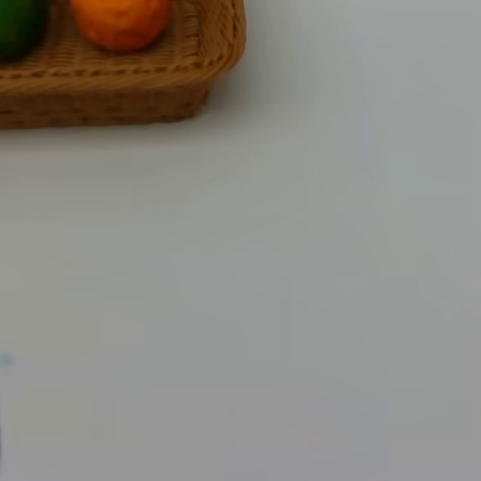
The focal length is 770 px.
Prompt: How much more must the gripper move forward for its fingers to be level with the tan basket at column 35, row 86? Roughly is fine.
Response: About 37 cm

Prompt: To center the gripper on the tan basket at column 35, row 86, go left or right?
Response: Left

